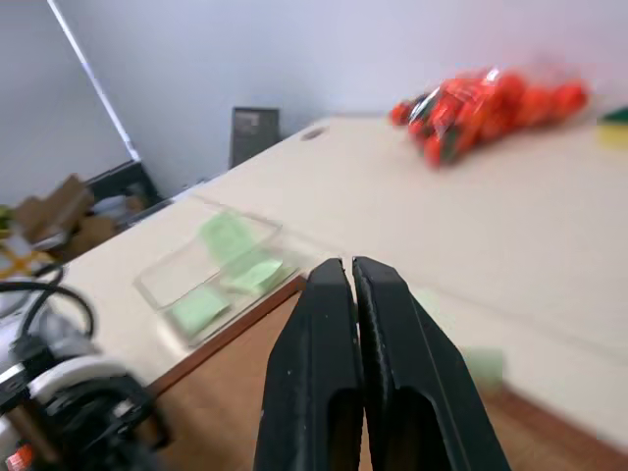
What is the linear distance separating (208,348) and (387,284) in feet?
1.034

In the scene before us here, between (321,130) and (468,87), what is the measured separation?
430mm

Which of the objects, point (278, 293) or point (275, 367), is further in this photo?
point (278, 293)

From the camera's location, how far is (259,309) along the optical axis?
1.265ft

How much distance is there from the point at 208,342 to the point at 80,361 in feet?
0.581

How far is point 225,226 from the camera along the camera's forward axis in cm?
47.6

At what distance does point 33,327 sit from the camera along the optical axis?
0.760 ft

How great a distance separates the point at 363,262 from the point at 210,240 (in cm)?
40.3

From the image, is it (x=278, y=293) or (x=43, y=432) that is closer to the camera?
(x=43, y=432)

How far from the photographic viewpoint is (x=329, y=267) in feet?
0.282

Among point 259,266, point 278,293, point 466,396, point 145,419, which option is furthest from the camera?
point 259,266

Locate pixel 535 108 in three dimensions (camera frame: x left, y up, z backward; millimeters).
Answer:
(-304, 171, -515)

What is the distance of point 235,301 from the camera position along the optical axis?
0.418m

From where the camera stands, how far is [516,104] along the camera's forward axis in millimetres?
527

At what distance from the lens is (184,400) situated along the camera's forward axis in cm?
31.4

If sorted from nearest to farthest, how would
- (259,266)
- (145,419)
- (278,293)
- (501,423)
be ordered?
(145,419), (501,423), (278,293), (259,266)

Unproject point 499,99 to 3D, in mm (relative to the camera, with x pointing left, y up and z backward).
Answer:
(-258, 184, -519)

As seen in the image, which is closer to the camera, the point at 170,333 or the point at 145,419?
the point at 145,419

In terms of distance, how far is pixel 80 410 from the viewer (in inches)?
6.90

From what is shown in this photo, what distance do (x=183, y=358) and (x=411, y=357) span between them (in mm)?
353

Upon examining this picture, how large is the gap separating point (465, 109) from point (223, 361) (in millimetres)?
439

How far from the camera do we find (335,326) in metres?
0.065

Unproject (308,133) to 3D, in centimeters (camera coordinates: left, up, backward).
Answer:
(0.1, 24.3, -92.2)
